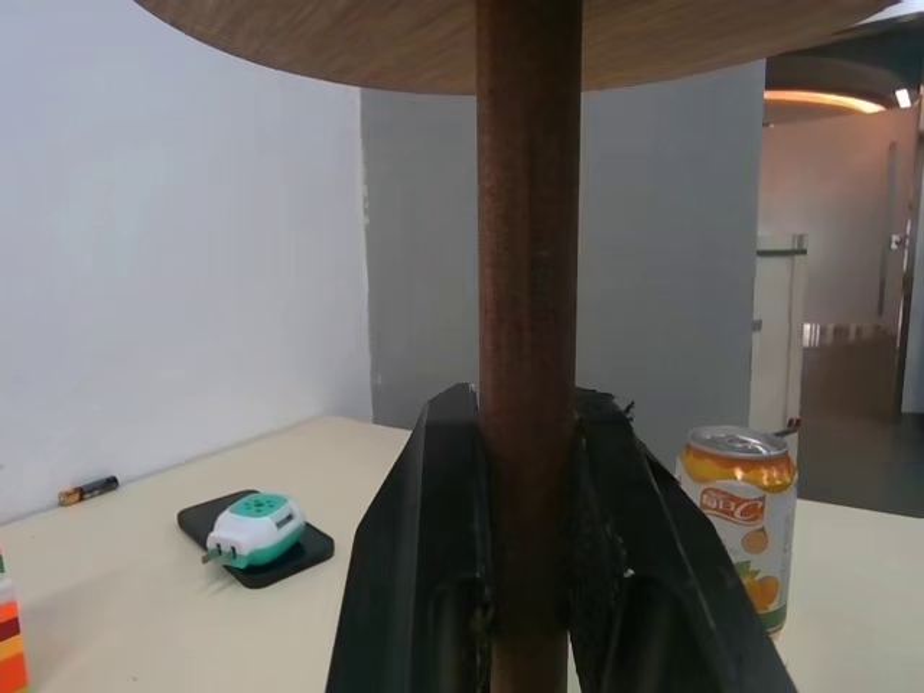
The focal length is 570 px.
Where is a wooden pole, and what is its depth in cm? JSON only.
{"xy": [527, 36], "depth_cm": 7.0}
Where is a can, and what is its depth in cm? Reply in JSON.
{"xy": [737, 472], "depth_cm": 30.4}
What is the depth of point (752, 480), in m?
0.301
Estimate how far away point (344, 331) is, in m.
0.872
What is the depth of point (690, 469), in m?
0.325
